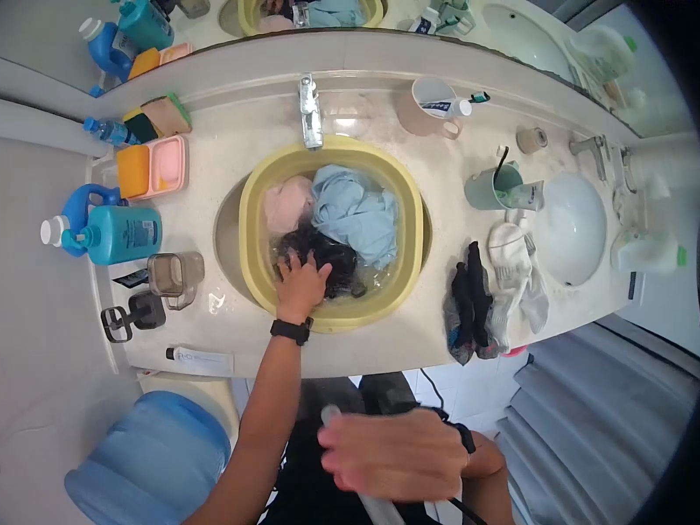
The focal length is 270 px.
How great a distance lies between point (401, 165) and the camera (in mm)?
477

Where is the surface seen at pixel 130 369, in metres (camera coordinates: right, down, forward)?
(-0.519, 0.263, 0.446)

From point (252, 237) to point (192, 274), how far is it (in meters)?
0.140

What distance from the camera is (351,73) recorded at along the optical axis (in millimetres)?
403

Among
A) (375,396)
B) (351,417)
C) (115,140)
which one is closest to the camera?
(351,417)

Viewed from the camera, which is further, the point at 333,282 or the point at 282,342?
the point at 333,282

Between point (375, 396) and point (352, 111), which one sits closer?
point (352, 111)

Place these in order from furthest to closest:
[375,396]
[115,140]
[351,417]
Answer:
[375,396]
[115,140]
[351,417]

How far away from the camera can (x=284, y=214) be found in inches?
19.92

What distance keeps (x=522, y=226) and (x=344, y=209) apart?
0.382 metres

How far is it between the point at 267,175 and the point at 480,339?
53.5 cm

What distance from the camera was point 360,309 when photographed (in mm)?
514

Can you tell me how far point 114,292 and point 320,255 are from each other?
19.72 inches

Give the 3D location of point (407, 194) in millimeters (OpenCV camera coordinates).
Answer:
(111, -127, 491)

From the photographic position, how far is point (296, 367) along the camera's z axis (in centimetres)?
37.9

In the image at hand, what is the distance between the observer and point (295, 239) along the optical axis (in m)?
0.532

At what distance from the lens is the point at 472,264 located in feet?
1.588

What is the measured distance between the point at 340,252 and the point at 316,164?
186mm

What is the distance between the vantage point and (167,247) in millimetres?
456

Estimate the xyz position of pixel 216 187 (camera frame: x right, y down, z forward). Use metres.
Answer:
(-0.253, -0.146, 0.456)

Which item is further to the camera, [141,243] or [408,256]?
[408,256]

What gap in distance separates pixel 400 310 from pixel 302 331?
20.6 cm

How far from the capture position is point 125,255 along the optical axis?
1.091 ft
